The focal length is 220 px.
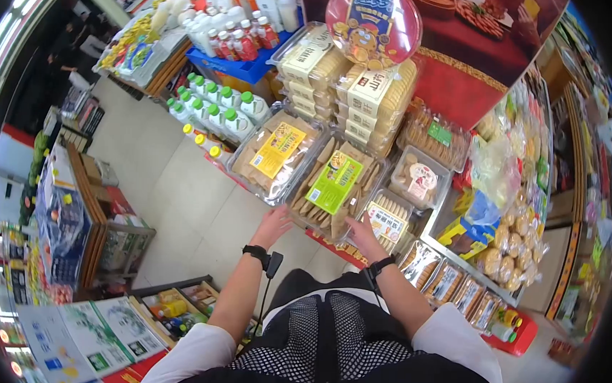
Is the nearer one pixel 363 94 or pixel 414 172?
pixel 363 94

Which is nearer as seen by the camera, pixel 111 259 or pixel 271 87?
pixel 271 87

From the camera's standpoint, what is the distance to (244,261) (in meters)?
0.505

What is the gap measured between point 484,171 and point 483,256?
0.304 metres

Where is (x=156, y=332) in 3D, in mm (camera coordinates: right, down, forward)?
(-649, 633, 656)

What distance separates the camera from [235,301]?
0.425 meters

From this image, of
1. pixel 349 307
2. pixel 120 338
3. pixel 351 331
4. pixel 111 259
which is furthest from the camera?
pixel 111 259

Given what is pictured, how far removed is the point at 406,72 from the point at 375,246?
0.484m

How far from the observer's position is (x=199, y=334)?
11.57 inches

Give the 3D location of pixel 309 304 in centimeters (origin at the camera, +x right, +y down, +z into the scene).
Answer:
(1.0, 25.6, 45.3)

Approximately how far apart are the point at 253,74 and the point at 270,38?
0.501ft

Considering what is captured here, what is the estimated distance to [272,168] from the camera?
72.3 centimetres

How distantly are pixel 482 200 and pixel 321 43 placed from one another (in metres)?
0.727

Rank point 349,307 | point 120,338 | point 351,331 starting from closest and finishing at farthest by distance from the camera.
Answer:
point 351,331, point 349,307, point 120,338

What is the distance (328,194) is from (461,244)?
0.521 m

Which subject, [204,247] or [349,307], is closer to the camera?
[349,307]

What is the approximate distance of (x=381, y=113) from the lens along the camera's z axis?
0.513 m

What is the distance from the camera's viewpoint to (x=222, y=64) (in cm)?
71.3

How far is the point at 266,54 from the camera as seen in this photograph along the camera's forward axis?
68.6cm

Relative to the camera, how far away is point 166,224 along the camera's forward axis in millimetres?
1648

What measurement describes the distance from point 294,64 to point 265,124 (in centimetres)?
28.9

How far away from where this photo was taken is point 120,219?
1404mm

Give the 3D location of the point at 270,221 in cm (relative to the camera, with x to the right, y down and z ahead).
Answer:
(-9.6, 8.2, 59.5)
